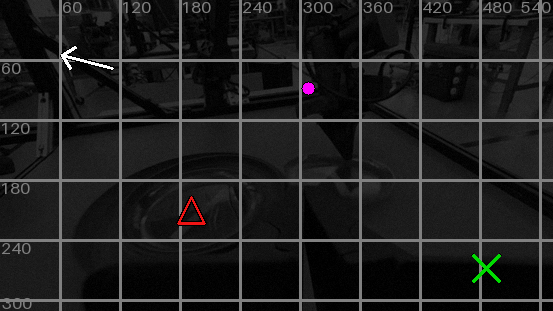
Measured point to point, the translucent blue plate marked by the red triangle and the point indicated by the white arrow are 0.569 metres apart.
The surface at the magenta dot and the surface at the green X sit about 0.816 metres from each other.
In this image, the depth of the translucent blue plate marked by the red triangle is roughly 0.339 metres.
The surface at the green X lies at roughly 0.035 metres from the camera.
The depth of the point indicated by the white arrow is 0.637 metres.
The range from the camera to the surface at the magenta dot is 0.821 metres.
